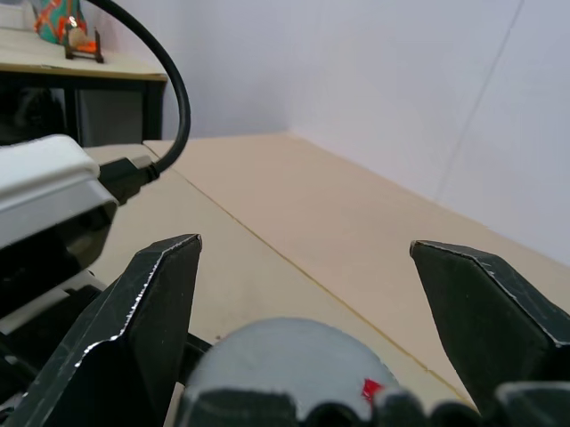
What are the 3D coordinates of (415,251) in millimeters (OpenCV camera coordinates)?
(39, 11, 102)

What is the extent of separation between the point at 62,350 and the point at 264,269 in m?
0.32

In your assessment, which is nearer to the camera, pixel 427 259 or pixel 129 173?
pixel 427 259

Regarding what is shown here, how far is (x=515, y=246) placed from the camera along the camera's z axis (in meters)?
0.56

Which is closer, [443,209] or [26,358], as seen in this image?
[26,358]

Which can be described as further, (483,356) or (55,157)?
(55,157)

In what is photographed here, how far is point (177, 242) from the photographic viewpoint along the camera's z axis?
3.40 inches

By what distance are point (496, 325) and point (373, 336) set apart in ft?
0.87

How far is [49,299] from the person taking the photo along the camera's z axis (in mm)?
132

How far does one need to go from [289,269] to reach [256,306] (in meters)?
0.07

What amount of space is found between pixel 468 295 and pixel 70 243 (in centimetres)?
11.9

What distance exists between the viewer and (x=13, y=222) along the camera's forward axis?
9.3 cm

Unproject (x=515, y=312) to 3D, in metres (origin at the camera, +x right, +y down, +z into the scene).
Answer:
(0.043, 0.018, 0.063)

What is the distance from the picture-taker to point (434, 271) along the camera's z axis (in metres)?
0.09

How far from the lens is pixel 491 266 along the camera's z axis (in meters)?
0.07

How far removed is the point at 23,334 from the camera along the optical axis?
0.12m

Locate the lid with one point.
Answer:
[289,356]

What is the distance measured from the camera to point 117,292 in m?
0.07
